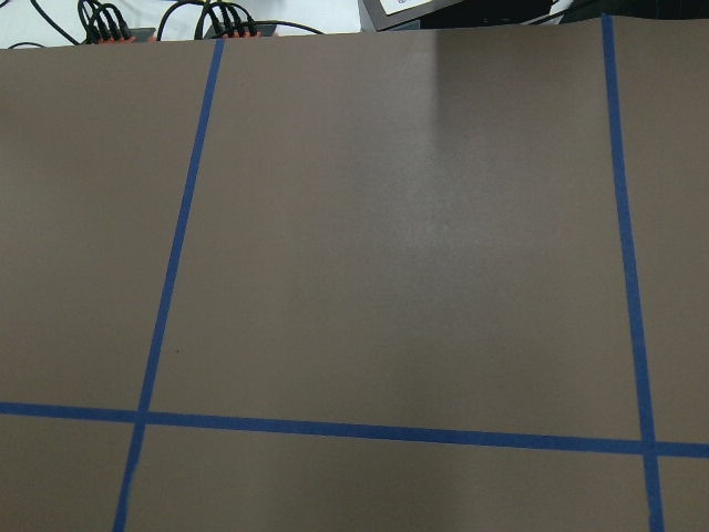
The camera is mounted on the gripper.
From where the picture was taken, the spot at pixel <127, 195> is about 50.7 cm away.
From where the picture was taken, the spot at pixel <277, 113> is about 51.9 cm away.
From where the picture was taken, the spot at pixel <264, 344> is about 44.0 cm away.
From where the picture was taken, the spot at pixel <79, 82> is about 56.5 cm away.
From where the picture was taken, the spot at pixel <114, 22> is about 66.3 cm away.
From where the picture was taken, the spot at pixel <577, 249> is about 43.5 cm away.
